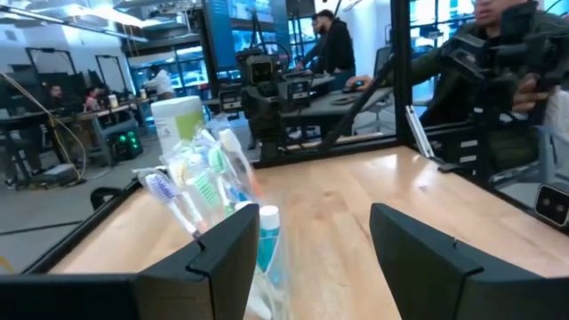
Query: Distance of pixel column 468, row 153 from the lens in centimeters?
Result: 77.7 centimetres
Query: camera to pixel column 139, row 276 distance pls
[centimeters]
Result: 3.7 centimetres
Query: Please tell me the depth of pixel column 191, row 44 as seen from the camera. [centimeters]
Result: 475.0 centimetres
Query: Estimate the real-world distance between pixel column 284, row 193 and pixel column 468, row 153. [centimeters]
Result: 53.9 centimetres
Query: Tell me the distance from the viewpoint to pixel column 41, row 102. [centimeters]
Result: 396.9 centimetres
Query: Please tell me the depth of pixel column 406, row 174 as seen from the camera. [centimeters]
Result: 59.1 centimetres
